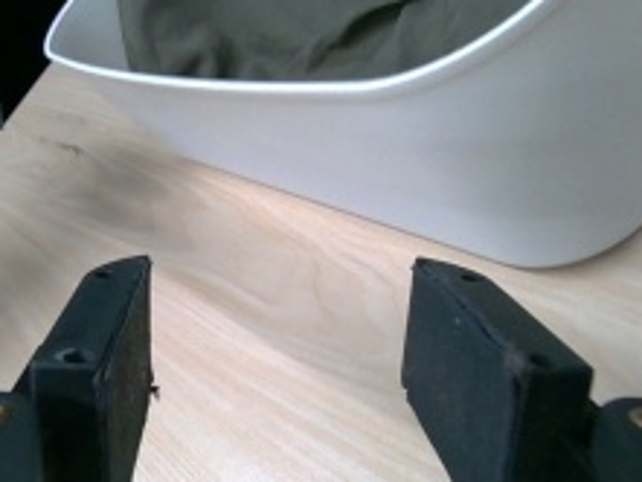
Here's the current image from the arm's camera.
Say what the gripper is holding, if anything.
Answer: Nothing; it's empty.
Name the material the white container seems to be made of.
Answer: Plastic, by the look of it.
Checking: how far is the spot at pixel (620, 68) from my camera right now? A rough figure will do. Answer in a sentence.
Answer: From the look of it, the spot at pixel (620, 68) is 6 inches from the camera.
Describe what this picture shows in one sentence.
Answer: A gripper's two black jaws are open above a light wood-grain surface, in front of a white container with dark greenish-grey fabric inside.
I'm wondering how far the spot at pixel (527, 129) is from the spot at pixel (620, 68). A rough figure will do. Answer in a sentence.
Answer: From the spot at pixel (620, 68) to the spot at pixel (527, 129) it is 1 inch.
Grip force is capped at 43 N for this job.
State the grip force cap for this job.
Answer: The grip force cap is 43 N.
